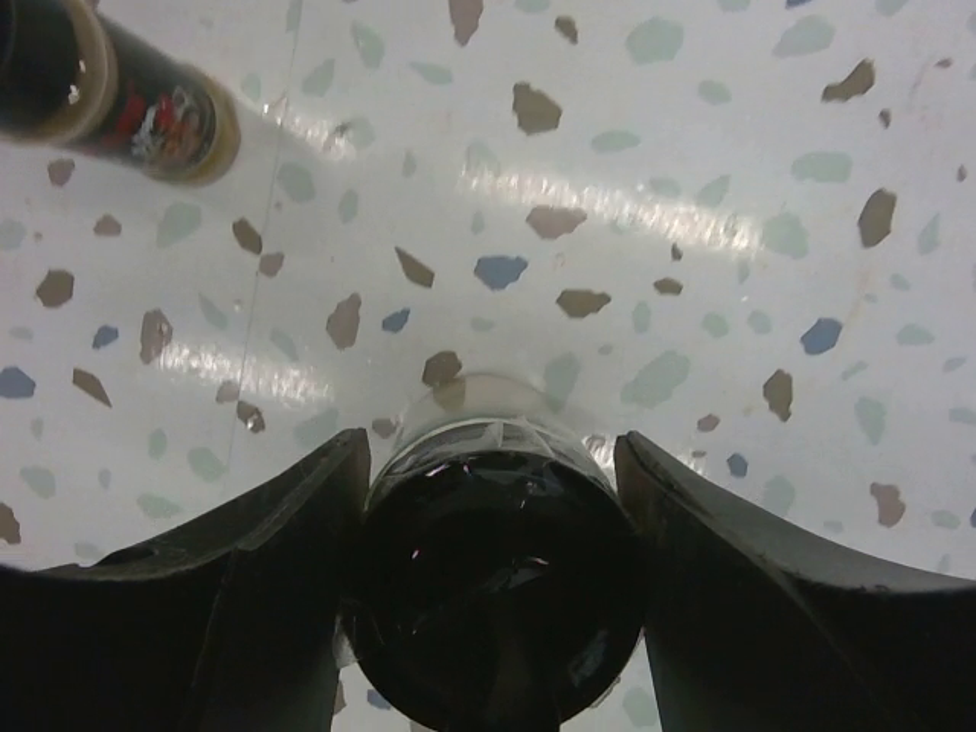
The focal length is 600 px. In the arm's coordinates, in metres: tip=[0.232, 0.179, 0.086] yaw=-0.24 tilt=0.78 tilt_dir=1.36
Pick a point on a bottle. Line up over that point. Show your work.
Bottle: at (86, 87)
Where the gripper would land: (494, 447)
Error right in the image ~ -0.093 m
Error up in the image ~ 0.084 m
Image right, in the arm's axes = (cos(yaw), sin(yaw)) = (cos(-0.24), sin(-0.24)) = (0.971, -0.238)
Image up, in the arm's axes = (-sin(yaw), cos(yaw)) = (0.238, 0.971)
Move = error right * image right + error up * image up = -0.093 * (0.971, -0.238) + 0.084 * (0.238, 0.971) = (-0.070, 0.104) m
Target = tip + move = (0.232, 0.179) + (-0.070, 0.104) = (0.162, 0.283) m
Length of the move = sqrt((-0.070)**2 + 0.104**2) = 0.125 m
Already lined up (within 0.02 m)? 0.125 >= 0.02, so no
